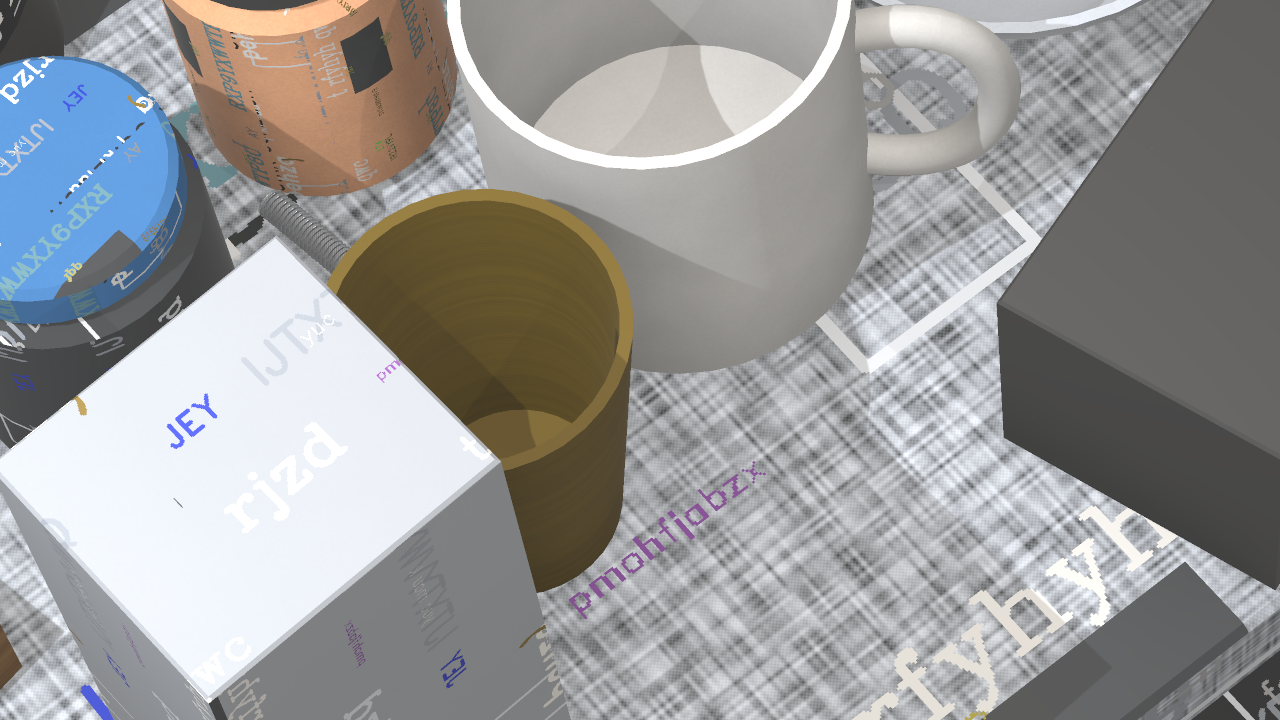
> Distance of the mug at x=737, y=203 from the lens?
roughly 42.5 inches
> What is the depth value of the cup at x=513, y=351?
roughly 44.2 inches
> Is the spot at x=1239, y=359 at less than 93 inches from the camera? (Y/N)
Y
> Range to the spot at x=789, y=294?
roughly 44.4 inches
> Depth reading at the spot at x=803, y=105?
roughly 41.8 inches
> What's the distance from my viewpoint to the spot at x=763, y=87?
roughly 46.3 inches
